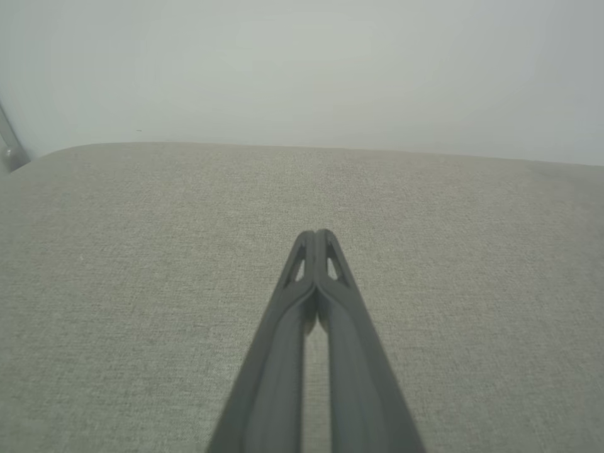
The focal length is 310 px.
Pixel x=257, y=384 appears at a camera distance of 5.8 centimeters.
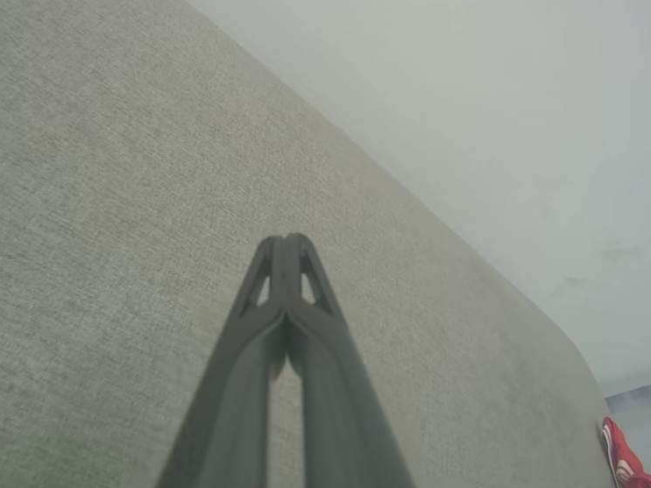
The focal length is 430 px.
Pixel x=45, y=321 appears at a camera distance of 15.3 centimeters.
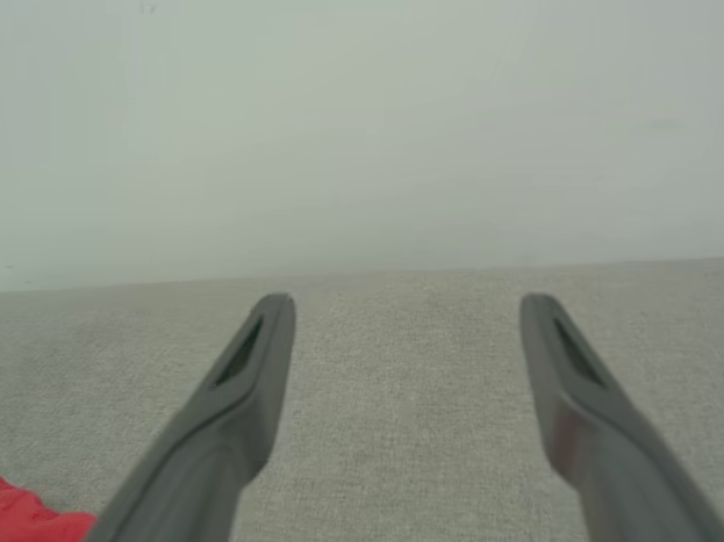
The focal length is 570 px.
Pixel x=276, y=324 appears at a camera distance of 9.7 centimeters.
